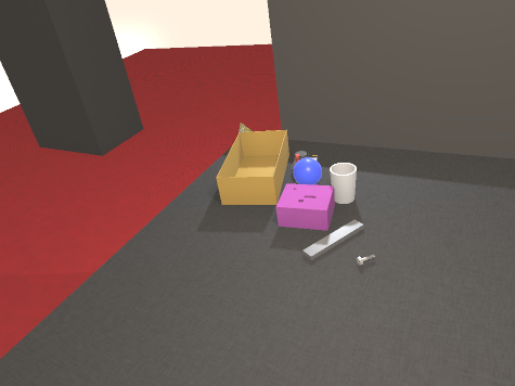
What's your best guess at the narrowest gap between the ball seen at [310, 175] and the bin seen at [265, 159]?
3.0 cm

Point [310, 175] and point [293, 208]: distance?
13.7 cm

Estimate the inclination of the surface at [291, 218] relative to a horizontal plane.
90°

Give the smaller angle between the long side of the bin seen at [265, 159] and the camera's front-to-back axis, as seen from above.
15°

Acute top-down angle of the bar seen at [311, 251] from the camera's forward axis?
60°

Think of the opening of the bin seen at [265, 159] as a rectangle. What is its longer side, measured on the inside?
23.1 cm

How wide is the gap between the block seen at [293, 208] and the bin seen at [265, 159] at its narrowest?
2.3 cm

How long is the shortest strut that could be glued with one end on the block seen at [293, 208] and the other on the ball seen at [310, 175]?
4.4 cm

